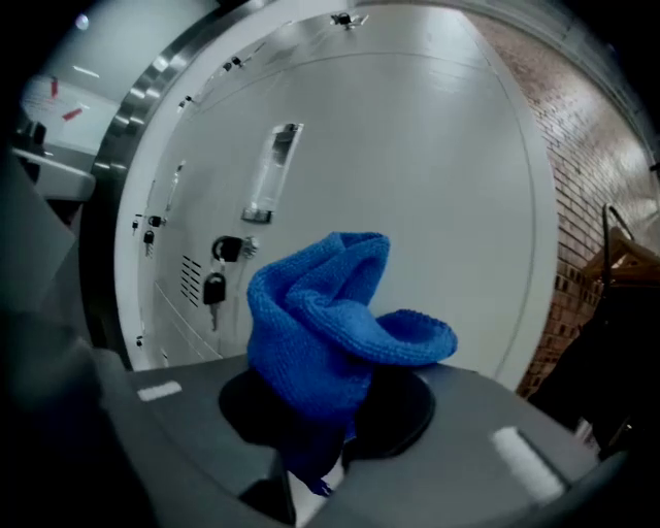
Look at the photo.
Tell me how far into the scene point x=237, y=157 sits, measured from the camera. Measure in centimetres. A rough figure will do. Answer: 15 centimetres
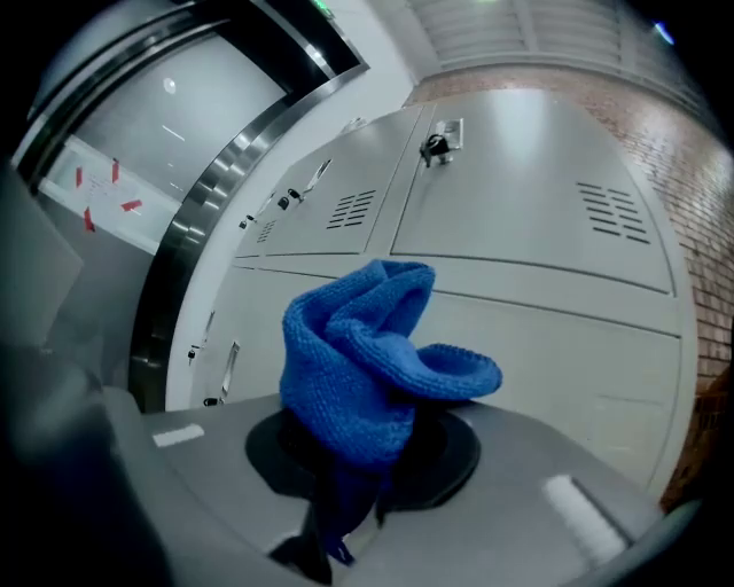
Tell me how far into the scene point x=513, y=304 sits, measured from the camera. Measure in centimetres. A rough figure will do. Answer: 9 centimetres
